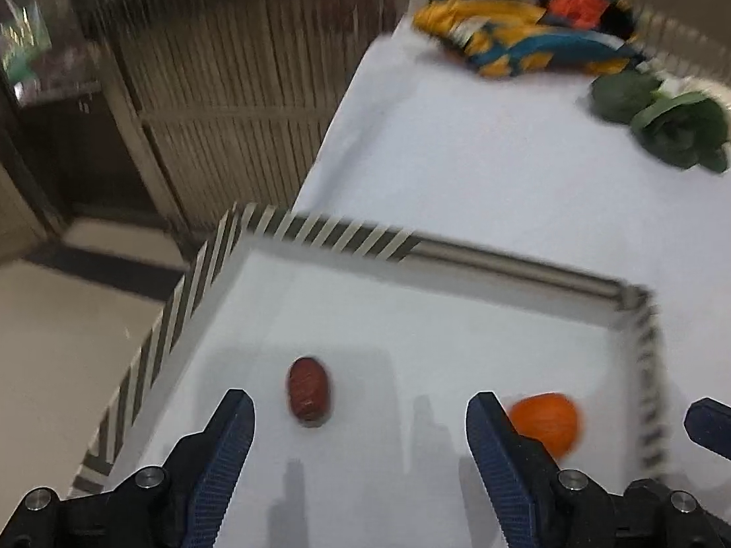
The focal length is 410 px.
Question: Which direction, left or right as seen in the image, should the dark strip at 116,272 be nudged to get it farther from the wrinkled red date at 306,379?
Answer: left

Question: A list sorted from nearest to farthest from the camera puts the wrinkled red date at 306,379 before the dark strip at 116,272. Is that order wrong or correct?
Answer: correct

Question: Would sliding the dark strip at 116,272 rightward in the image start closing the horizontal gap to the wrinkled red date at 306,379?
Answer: yes

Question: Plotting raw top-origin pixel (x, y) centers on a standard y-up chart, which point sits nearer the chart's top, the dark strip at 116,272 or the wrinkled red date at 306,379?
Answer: the wrinkled red date

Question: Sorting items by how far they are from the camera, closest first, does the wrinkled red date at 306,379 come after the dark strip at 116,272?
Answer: no

